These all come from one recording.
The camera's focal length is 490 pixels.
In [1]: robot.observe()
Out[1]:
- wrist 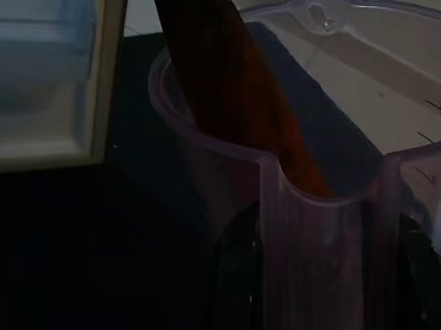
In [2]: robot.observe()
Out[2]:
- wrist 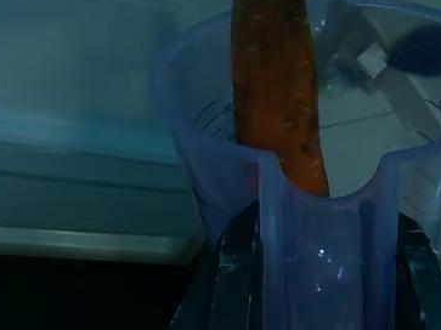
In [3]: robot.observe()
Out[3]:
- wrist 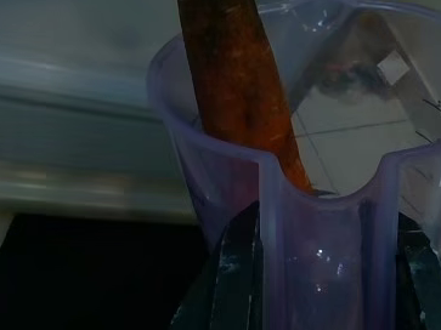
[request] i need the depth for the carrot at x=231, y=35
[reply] About 13.2 cm.
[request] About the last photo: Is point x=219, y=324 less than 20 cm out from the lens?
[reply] Yes
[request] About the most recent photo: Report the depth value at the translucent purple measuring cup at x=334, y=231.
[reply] Around 9.1 cm.
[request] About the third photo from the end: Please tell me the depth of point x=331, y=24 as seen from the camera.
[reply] The depth is 17.0 cm.
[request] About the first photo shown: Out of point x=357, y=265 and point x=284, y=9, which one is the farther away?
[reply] That's point x=284, y=9.
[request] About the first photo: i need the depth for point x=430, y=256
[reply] It's roughly 7.5 cm from the lens.
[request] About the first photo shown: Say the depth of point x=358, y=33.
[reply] About 16.3 cm from the camera.
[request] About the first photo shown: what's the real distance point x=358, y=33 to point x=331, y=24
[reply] About 1.2 cm, straight-line.
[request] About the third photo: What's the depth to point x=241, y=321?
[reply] About 7.0 cm.
